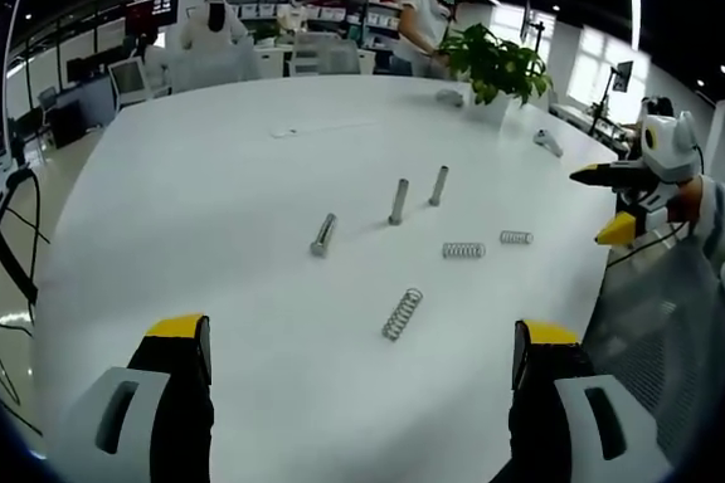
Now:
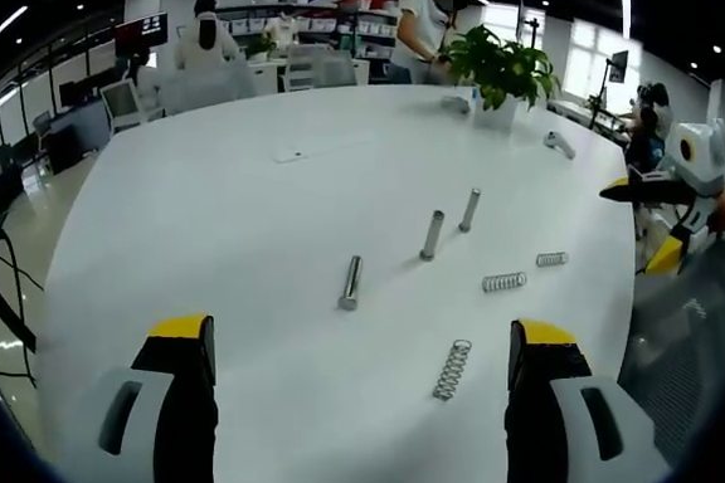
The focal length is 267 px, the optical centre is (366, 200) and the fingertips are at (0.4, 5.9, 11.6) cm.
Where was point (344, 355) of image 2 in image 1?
[309, 290]
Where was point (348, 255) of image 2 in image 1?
[324, 214]
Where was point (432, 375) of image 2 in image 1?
[383, 316]
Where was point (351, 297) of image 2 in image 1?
[322, 244]
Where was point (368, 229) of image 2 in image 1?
[346, 196]
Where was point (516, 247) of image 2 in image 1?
[484, 224]
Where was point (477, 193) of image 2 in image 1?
[446, 166]
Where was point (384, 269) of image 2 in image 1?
[355, 227]
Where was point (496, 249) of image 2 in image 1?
[463, 224]
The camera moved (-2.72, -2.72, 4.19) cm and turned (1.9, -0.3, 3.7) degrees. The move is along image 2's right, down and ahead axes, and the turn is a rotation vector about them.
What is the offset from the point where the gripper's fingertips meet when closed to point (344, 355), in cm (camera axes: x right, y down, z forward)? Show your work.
Same point in image 1: (309, 290)
Lens distortion: too large to triangulate
Depth by eye ≈ 18.4 cm
Right of the camera ≈ -1.8 cm
Down from the camera ≈ 12.1 cm
Offset = (right, down, depth) − fingertips = (-1.8, 12.1, 18.4) − (0.4, 5.9, 11.6) = (-2.2, 6.2, 6.8) cm
Between the fingers? no
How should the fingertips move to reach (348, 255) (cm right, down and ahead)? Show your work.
Same point in image 1: (324, 214)
Lens distortion: small
With the camera's turn undone = (324, 214) rotated by (-1.9, 0.3, -3.7) degrees = (327, 226)
Disparity in y = 226 − 255 = -29 px
Pixels from centre = 226 − 200 = 26 px
Depth = (focal length × move down − pixels from centre × move ahead) ÷ disparity = (267 × (-2.72) − 26 × 4.19) ÷ (-29) = (-726.24 − 108.94) ÷ (-29) = -835.18 ÷ (-29) = 28.8 cm
Right of the camera ≈ -2.1 cm
Down from the camera ≈ 6.0 cm
Offset = (right, down, depth) − fingertips = (-2.1, 6.0, 28.8) − (0.4, 5.9, 11.6) = (-2.5, 0.1, 17.2) cm
Between the fingers? no
